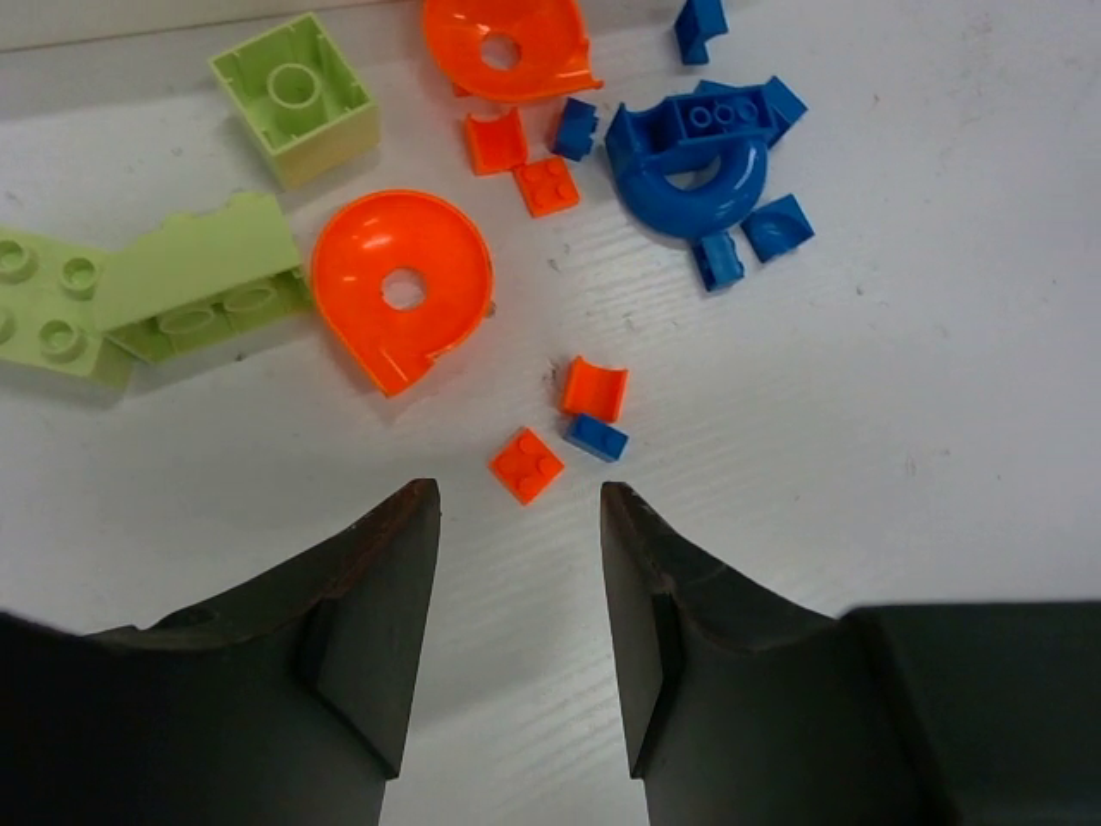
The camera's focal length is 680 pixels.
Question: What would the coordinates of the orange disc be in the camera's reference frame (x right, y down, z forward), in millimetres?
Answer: (-44, -39, 192)

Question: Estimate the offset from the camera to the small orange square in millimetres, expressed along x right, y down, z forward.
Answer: (-8, 13, 191)

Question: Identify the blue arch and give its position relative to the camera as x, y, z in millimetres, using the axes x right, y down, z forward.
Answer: (44, -82, 206)

